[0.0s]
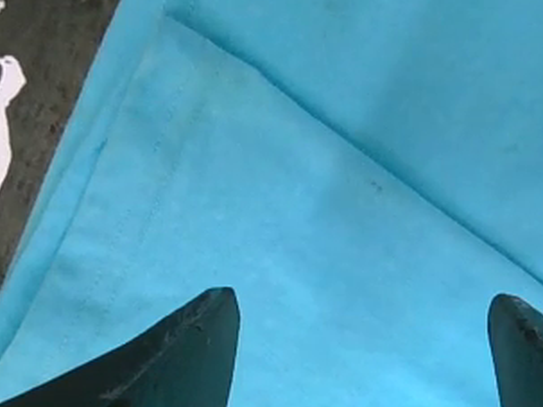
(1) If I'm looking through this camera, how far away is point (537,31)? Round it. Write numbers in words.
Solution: Seventeen centimetres.
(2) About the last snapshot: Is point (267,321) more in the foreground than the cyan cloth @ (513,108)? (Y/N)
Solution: N.
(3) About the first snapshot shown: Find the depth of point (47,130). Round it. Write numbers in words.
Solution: Twenty-one centimetres.
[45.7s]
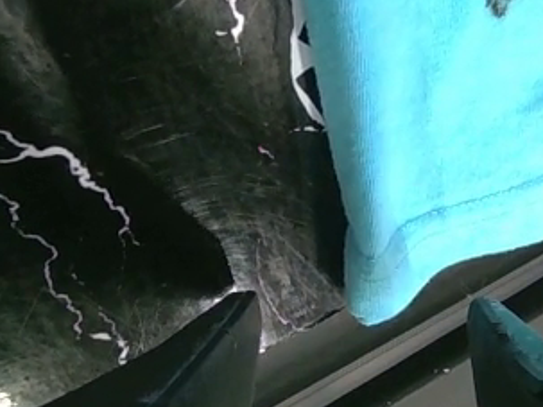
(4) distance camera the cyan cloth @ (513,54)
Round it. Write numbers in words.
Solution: Fifteen centimetres.
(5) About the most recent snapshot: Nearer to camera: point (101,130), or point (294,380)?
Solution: Point (101,130).
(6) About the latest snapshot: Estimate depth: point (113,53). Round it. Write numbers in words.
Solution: Twelve centimetres.
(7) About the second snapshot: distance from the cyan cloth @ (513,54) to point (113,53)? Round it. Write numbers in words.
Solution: Nine centimetres.
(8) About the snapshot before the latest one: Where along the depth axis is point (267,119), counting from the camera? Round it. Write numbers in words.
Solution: Nineteen centimetres.
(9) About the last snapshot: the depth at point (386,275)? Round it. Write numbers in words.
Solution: Sixteen centimetres.
